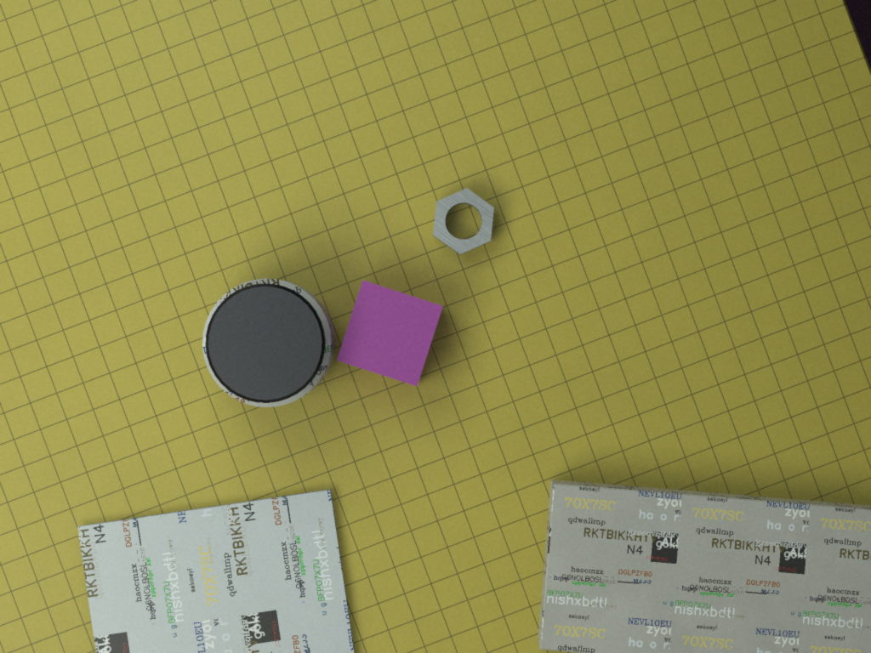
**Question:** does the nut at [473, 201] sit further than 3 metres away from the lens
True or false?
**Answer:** false

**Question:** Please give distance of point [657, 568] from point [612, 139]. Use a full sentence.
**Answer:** A string stretched from point [657, 568] to point [612, 139] would measure 0.29 metres.

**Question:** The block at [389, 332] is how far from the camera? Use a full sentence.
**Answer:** The camera sees the block at [389, 332] at a depth of 1.97 metres.

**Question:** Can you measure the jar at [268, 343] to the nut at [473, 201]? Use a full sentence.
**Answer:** The vector from the jar at [268, 343] to the nut at [473, 201] has a length of 0.18 metres.

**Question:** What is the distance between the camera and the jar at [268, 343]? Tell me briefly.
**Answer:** The jar at [268, 343] sits 1.93 metres from the camera.

